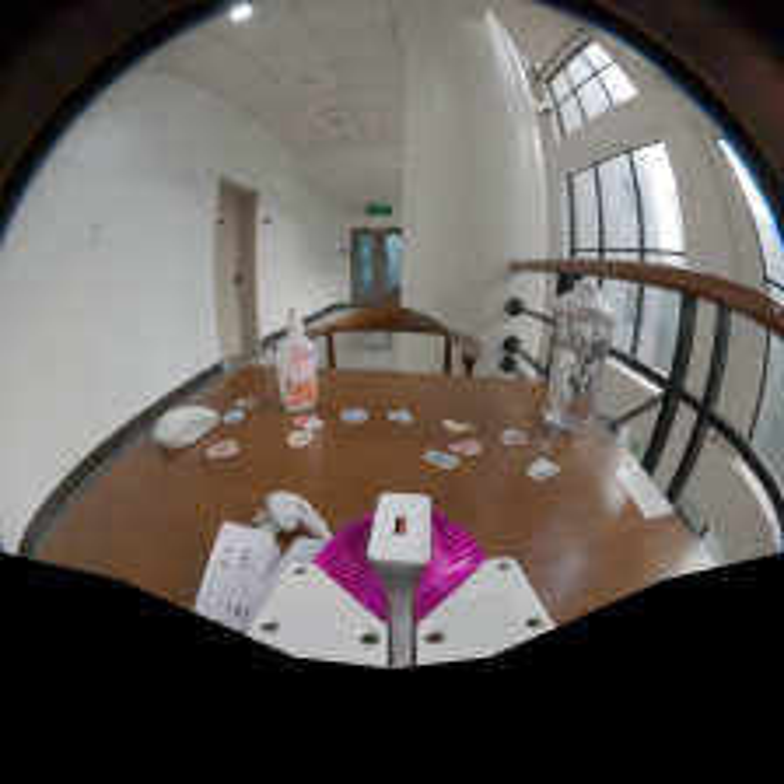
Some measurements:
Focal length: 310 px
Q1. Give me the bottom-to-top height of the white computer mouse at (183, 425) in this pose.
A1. Approximately 3.5 cm.

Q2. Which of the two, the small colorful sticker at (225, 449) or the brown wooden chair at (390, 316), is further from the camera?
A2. The brown wooden chair.

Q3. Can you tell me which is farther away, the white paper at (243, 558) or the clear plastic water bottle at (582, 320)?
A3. The clear plastic water bottle.

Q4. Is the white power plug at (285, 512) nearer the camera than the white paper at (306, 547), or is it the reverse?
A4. The white paper.

